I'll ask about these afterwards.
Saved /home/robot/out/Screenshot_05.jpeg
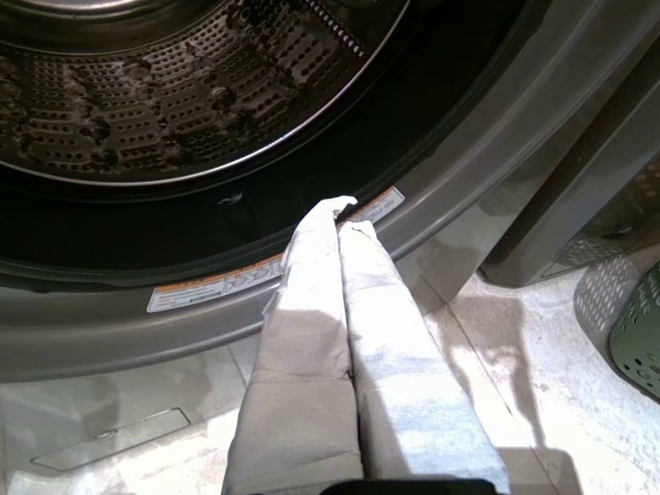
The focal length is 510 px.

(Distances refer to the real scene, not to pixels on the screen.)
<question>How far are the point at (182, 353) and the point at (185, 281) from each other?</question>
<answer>about 6.7 centimetres</answer>
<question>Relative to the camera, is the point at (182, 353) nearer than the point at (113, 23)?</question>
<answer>yes</answer>
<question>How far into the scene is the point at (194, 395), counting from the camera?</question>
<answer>about 53.5 centimetres</answer>
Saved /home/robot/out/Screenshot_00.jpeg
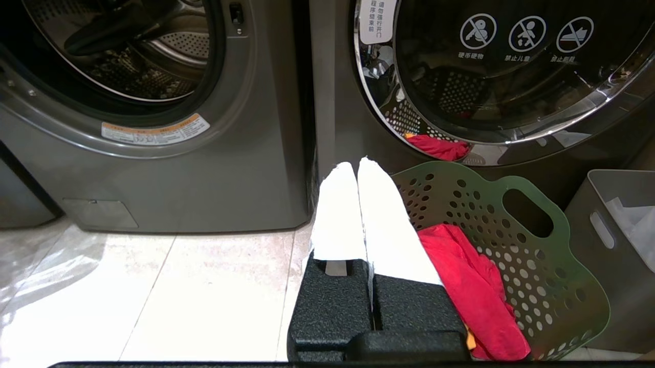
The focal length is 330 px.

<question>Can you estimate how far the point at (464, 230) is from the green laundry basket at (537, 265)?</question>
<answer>about 15.8 centimetres</answer>
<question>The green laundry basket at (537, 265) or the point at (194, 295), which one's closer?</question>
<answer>the green laundry basket at (537, 265)</answer>
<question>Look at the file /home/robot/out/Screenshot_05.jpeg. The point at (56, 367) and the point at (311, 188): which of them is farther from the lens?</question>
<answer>the point at (311, 188)</answer>
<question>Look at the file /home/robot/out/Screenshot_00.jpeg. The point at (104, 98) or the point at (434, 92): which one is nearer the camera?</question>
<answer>the point at (434, 92)</answer>
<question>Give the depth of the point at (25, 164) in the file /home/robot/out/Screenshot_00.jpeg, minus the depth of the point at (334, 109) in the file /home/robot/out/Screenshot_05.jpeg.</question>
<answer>28.5 centimetres</answer>
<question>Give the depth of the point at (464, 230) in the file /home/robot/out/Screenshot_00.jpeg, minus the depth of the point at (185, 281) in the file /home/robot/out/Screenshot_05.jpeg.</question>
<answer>32.6 centimetres</answer>
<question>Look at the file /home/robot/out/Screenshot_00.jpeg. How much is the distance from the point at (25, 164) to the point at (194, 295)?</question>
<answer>about 47.8 centimetres</answer>
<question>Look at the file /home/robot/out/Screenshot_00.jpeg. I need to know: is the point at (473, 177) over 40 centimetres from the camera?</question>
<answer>yes</answer>
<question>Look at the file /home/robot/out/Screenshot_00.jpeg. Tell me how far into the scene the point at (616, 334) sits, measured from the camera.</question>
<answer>about 65.6 centimetres</answer>
